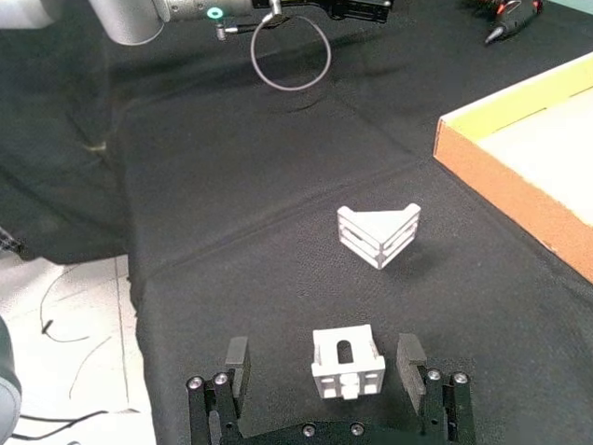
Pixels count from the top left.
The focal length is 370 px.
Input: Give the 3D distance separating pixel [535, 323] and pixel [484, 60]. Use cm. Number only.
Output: 32.8
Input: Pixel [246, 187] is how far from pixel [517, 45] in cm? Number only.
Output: 37.2
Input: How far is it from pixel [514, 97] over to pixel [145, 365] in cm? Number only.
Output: 35.8
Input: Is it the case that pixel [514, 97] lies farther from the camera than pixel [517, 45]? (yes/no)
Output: No
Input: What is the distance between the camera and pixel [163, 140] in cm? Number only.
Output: 38.8
